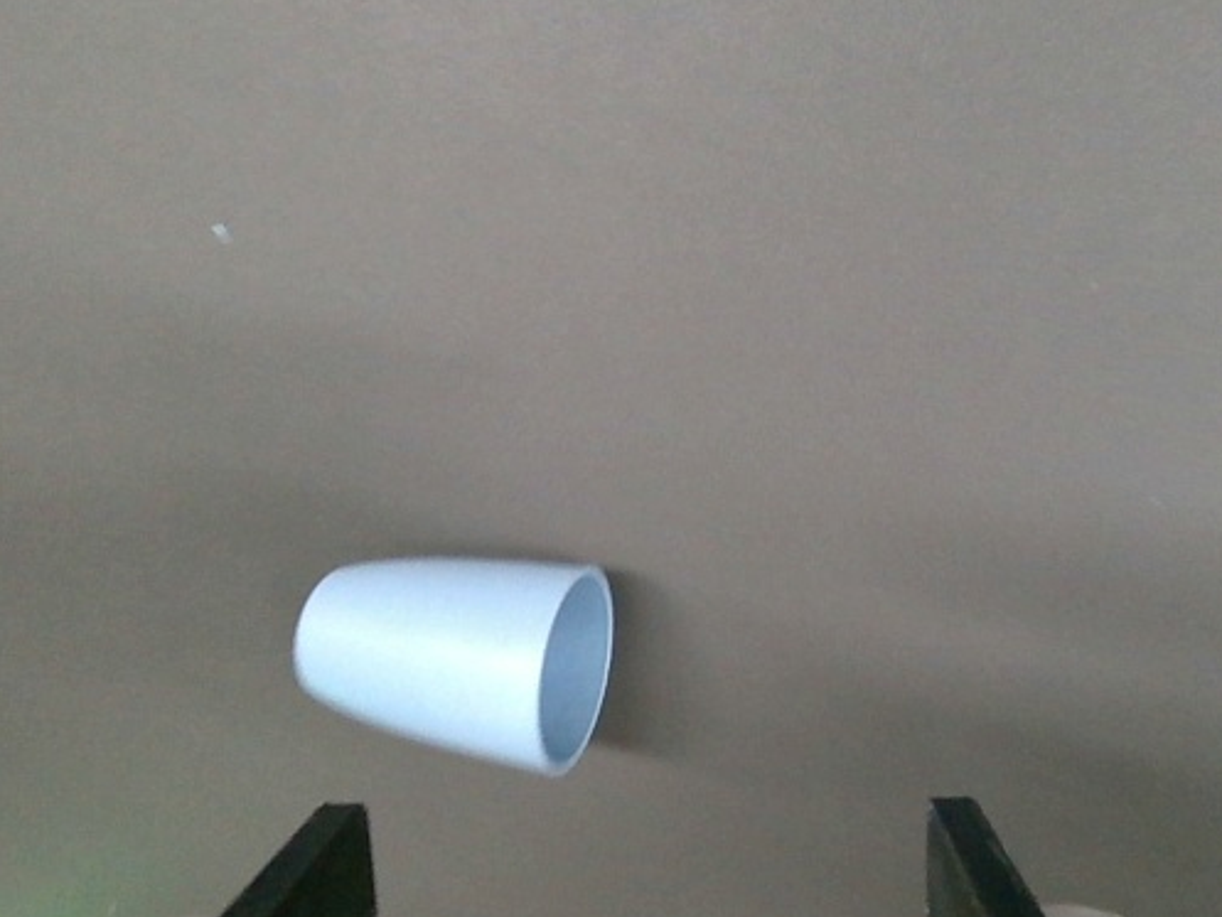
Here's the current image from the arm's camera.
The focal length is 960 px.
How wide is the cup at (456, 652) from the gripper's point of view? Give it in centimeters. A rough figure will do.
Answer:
7 cm or so.
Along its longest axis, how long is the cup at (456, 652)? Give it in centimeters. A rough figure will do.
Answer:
About 12 cm, I think.
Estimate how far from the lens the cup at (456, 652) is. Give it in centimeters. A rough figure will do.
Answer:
That's 34 cm.
